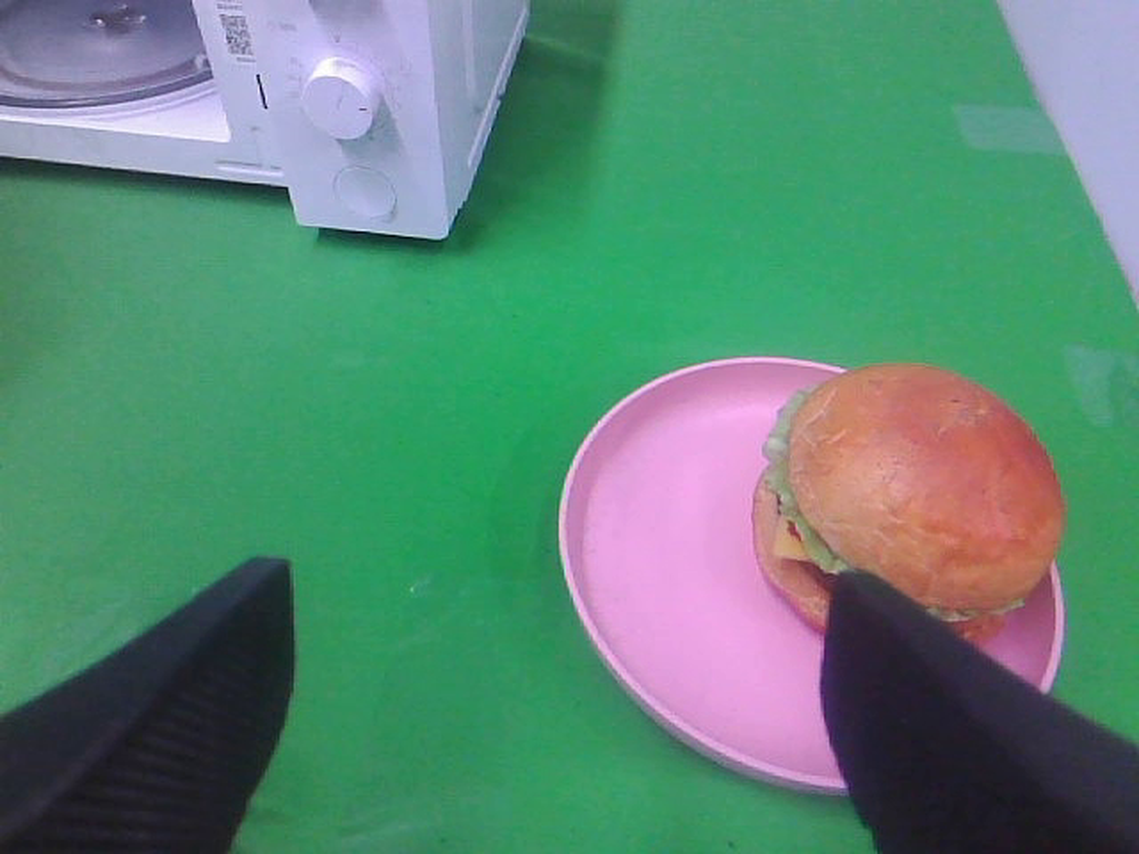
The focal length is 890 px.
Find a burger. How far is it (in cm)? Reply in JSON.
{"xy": [917, 470], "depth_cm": 31.1}
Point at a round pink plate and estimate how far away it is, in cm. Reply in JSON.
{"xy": [659, 536], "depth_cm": 40.3}
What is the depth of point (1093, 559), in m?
0.41
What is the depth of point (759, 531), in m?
0.37
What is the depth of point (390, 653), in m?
0.37
